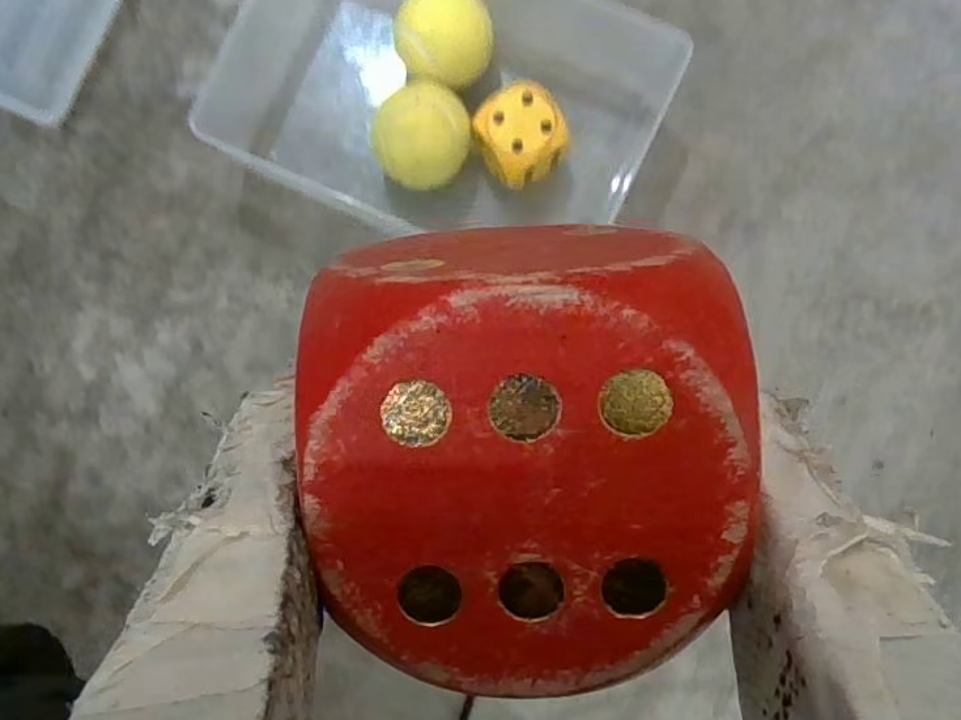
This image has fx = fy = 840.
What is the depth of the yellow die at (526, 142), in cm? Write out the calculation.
Physical size ≈ 6.0 cm
Endpoints: (500, 90), (543, 177)
Size in pixels = √((543 - 500)² + (177 - 90)²) = 97 px
Depth = focal length · physical size / size in pixels = 840 · 6.0 / 97 = 52.0 cm
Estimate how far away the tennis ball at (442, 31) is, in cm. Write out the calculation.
Physical size ≈ 6.5 cm
Endpoints: (395, 18), (492, 45)
Size in pixels = √((492 - 395)² + (45 - 18)²) = 101 px
Depth = focal length · physical size / size in pixels = 840 · 6.5 / 101 = 54.1 cm
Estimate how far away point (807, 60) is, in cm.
57.6
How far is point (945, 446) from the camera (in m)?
0.565
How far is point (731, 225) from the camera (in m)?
0.576
